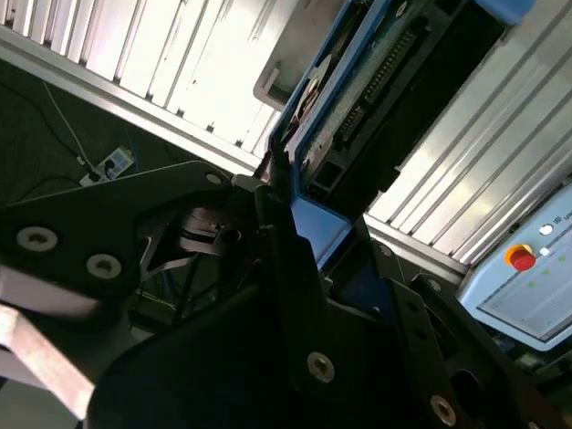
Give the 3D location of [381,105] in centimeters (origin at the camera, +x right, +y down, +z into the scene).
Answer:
(2.7, -3.1, 10.2)

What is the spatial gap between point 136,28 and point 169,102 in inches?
3.33

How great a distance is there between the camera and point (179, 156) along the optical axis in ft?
4.420

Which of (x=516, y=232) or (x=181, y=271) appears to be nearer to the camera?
(x=516, y=232)

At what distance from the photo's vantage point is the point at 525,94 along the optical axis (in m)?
0.431

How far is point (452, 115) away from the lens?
1.459 ft

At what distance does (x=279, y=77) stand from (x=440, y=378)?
388 millimetres

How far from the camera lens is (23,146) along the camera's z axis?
132.8cm

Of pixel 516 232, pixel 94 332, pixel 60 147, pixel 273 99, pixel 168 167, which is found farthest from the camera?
pixel 60 147

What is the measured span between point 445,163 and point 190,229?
17.65 inches

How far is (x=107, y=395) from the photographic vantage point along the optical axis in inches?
2.03

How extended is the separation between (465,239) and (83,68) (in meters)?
0.559

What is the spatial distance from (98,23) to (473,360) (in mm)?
464

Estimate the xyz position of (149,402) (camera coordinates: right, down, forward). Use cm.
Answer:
(-2.0, 2.8, 5.3)

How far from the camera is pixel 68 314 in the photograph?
0.061 m

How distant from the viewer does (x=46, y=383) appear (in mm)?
61

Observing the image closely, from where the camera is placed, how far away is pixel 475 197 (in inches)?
19.82

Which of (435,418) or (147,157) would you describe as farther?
(147,157)

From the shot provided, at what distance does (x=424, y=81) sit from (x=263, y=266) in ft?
0.213

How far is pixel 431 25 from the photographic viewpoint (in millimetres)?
92

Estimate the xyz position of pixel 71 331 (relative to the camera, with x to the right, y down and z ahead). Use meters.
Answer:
(-0.037, 0.020, 0.062)

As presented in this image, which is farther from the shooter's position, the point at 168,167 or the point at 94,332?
the point at 168,167

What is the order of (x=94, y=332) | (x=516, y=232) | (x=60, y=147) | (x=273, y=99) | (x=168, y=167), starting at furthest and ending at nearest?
(x=60, y=147)
(x=516, y=232)
(x=273, y=99)
(x=168, y=167)
(x=94, y=332)
